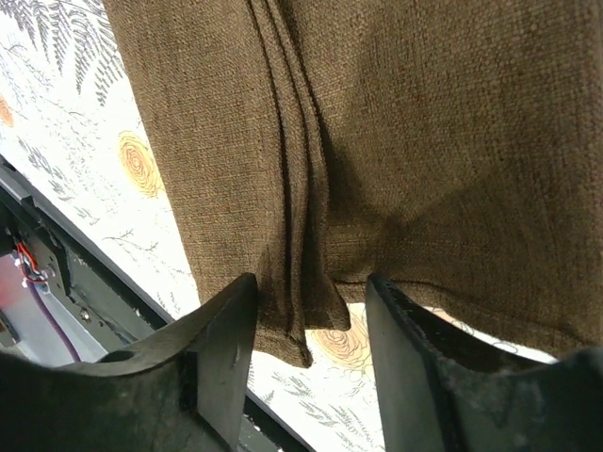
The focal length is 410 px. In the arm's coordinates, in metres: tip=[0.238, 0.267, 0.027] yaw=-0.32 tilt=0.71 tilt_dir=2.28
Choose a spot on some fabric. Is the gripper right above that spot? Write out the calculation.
Fabric: at (380, 132)
Going straight down, the gripper lands at: (310, 280)
Offset right in the picture ≈ 0.019 m
Offset up in the picture ≈ 0.057 m
Picture right, in the arm's axes = (cos(yaw), sin(yaw)) = (cos(-0.32), sin(-0.32)) = (0.949, -0.315)
Picture up, in the arm's axes = (-sin(yaw), cos(yaw)) = (0.315, 0.949)
Move = offset right × picture right + offset up × picture up = 0.019 × (0.949, -0.315) + 0.057 × (0.315, 0.949) = (0.036, 0.048) m
New position = tip + move = (0.238, 0.267) + (0.036, 0.048) = (0.274, 0.315) m
Distance to move = √(0.036² + 0.048²) = 0.060 m
Lined up (within 0.02 m)? 0.060 ≥ 0.02, so no
